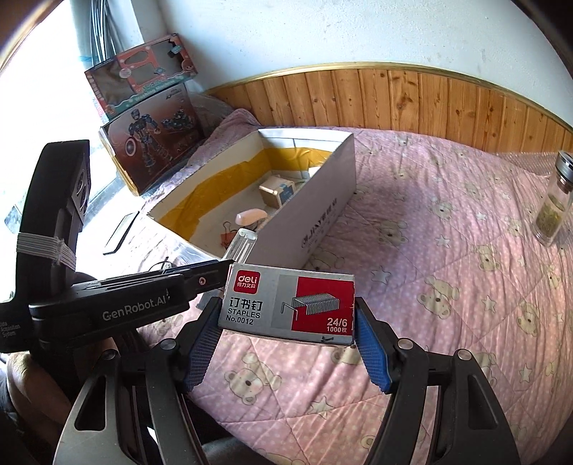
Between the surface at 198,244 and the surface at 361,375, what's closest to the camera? The surface at 361,375.
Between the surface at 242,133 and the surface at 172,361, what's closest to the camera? The surface at 172,361.
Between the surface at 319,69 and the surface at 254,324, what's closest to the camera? The surface at 254,324.
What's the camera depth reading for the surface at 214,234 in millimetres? About 416 mm.
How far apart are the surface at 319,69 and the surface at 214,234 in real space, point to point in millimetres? About 604 mm.
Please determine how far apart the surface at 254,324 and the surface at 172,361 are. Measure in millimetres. About 45 mm.
